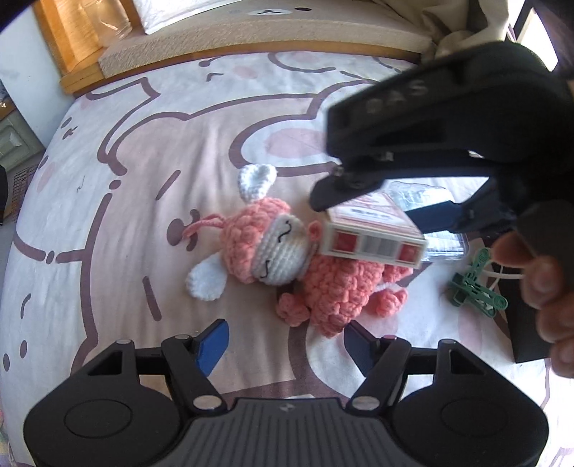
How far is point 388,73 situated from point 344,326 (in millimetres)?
395

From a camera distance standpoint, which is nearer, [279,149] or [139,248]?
[139,248]

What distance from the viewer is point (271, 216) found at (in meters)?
0.151

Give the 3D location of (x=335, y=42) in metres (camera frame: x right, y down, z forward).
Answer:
(0.079, -0.349, 0.313)

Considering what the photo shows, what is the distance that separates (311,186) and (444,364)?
0.178m

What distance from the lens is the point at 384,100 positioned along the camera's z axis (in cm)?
6.7

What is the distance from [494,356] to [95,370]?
271mm

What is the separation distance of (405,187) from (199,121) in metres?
0.220

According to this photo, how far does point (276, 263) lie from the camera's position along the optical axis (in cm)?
15.1

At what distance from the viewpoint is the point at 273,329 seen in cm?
17.5

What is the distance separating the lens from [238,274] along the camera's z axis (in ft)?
0.513

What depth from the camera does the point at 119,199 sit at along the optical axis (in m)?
0.209

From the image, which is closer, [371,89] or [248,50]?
[371,89]

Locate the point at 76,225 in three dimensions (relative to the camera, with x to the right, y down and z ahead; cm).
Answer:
(-20.3, -3.6, 19.9)

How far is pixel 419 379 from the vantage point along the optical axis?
0.157m

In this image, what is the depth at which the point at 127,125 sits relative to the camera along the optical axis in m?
0.251

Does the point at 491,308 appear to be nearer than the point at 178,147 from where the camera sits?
Yes

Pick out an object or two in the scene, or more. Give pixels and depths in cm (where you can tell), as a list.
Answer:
- white string (505, 276)
- pink crochet bunny (287, 259): 15.1 cm
- card box (373, 234): 13.0 cm
- bear-print bed sheet (143, 161): 22.6 cm
